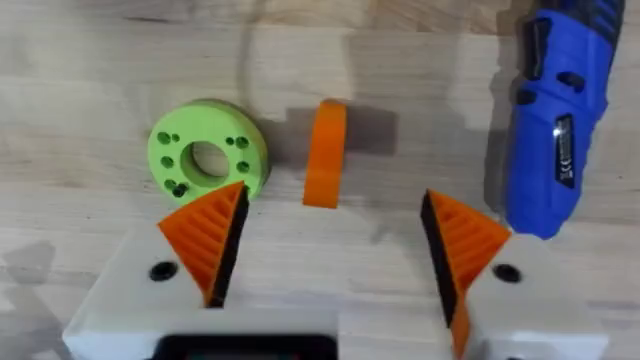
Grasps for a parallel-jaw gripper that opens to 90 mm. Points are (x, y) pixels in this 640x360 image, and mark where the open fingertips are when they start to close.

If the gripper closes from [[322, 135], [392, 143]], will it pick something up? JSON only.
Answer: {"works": false, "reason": "slips"}

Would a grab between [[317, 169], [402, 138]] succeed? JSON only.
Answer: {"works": false, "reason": "finger_hits_object"}

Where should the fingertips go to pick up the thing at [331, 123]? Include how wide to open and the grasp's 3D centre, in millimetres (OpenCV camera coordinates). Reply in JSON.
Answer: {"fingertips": [[292, 150], [360, 159]], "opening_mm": 42, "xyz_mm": [1, -12, 222]}

